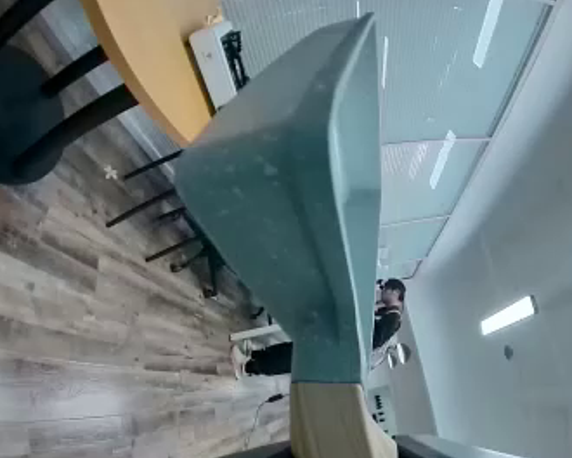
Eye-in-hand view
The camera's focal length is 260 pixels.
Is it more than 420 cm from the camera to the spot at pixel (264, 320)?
no
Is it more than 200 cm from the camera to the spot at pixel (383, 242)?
yes
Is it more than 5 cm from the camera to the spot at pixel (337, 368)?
yes
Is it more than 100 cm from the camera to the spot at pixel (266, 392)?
yes
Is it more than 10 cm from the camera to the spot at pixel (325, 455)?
no
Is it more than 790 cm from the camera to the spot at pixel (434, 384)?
no
